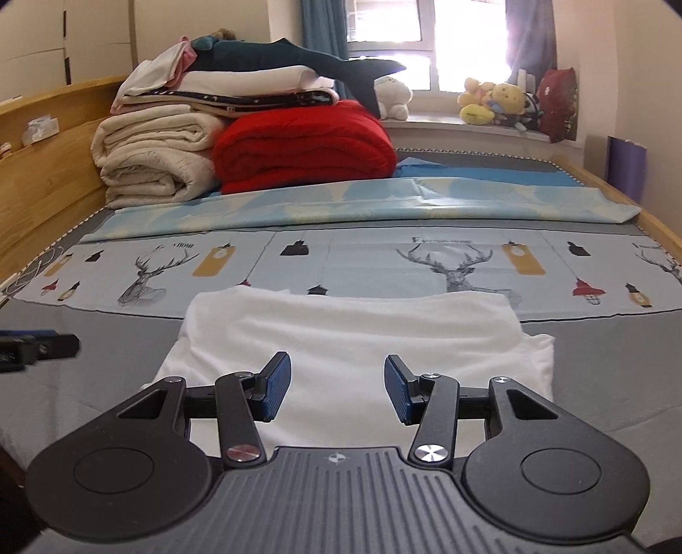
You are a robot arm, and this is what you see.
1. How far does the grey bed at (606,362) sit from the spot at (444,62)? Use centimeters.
223.6 cm.
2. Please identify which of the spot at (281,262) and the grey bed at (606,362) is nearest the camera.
The grey bed at (606,362).
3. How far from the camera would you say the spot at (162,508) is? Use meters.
0.038 m.
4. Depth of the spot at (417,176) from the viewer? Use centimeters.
97.4 cm.
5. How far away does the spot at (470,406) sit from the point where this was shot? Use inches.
3.3 in.
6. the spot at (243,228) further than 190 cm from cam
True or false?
False.
